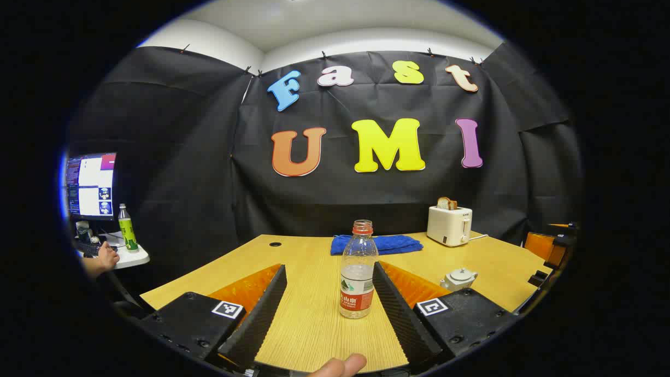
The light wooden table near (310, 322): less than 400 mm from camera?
yes

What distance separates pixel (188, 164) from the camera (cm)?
Approximately 55.4 cm.

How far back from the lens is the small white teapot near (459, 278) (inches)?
Maybe 8.1 in.

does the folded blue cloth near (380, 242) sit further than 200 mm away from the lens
yes

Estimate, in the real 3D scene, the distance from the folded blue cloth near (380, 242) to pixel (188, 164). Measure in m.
The distance is about 0.885 m.

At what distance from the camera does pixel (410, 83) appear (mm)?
Approximately 741 mm.

